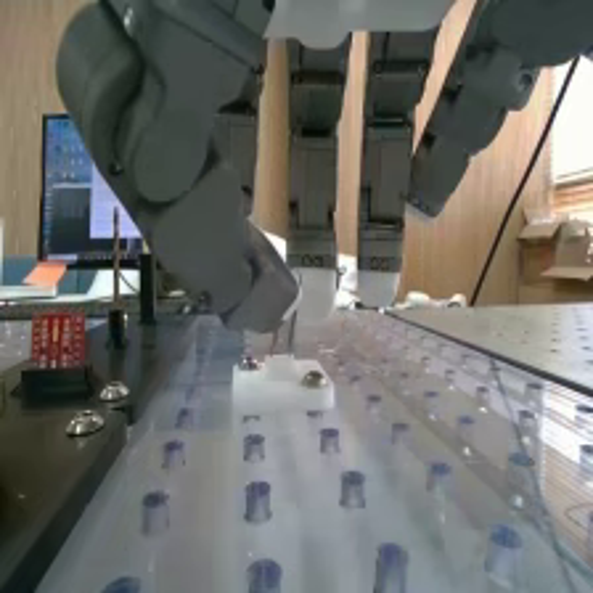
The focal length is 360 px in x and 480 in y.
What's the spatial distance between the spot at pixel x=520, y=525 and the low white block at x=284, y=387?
3.3 inches
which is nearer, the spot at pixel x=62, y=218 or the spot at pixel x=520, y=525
the spot at pixel x=520, y=525
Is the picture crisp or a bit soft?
A bit soft and blurry
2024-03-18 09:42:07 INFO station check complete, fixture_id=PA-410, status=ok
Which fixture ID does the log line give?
The log line gives the fixture ID PA-410.
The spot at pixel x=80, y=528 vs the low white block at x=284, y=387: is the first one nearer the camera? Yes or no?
yes
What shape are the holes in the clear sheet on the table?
Round, like short cylinders
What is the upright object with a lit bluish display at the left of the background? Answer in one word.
Monitor
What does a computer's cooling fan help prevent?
Overheating
